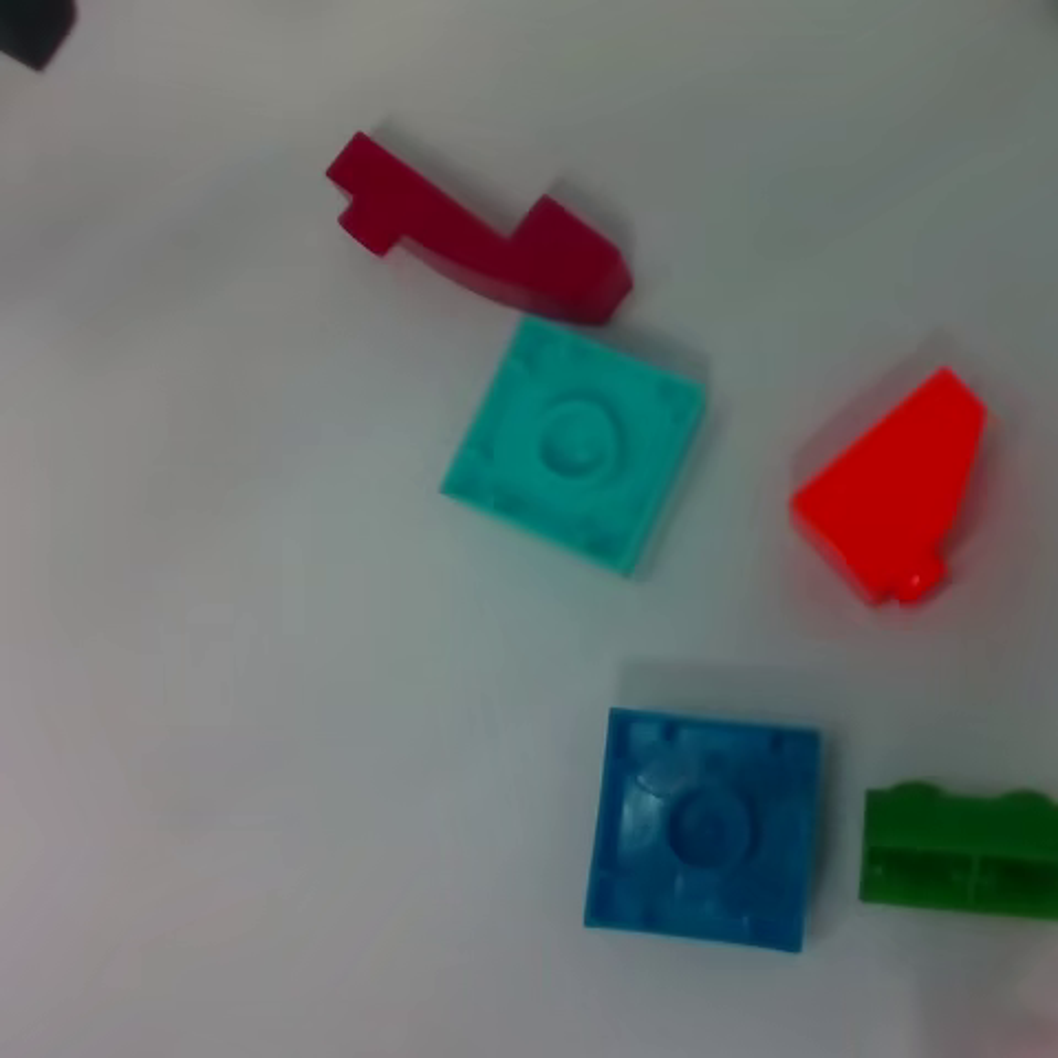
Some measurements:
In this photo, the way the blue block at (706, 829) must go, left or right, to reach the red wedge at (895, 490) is right.
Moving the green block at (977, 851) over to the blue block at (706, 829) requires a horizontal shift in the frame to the left.
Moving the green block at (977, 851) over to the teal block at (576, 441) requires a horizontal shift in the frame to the left.
